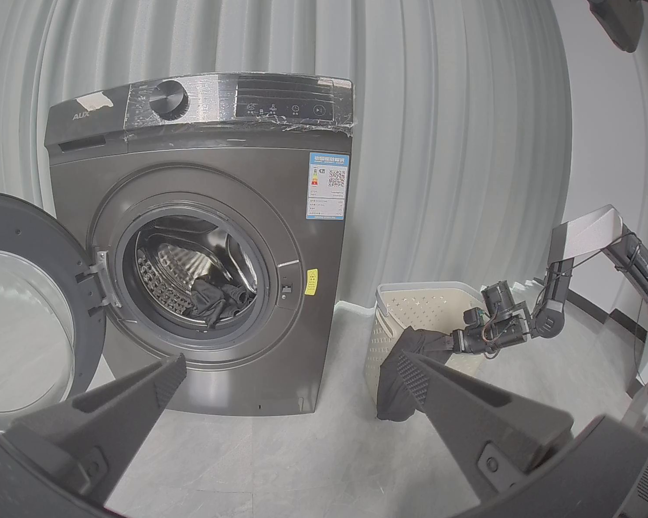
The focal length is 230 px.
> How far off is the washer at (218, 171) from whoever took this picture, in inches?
12.6 inches
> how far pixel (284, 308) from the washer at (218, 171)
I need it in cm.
29.0 centimeters
